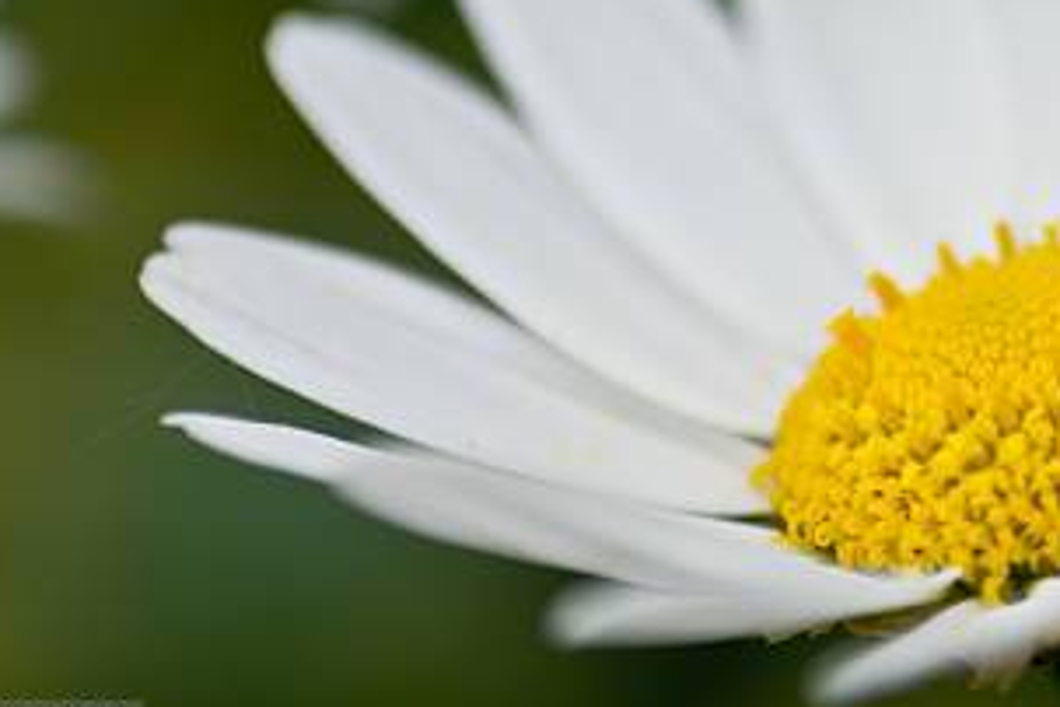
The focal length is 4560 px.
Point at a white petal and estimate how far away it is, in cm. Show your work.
Pixel: (547, 516)
Edge pixels: (176, 425), (946, 586)
Size in the image = sqrt((946 - 176)^2 + (586 - 425)^2) = 787 px
Real size: about 2.0 cm
Distance = focal length * real size / size in the image = 4560 * 2.0 / 787 = 11.6 cm
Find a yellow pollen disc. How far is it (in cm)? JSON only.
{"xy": [988, 414], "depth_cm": 13.3}
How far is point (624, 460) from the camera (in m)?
0.14
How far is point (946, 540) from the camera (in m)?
0.13
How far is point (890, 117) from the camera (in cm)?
15.4
